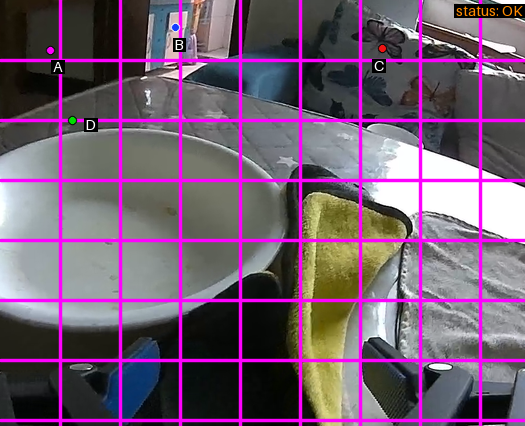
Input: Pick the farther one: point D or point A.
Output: Point A.
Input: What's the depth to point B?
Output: ~3.10m.
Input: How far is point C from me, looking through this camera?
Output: ~1.52m.
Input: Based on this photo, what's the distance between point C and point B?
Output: ~2.12m.
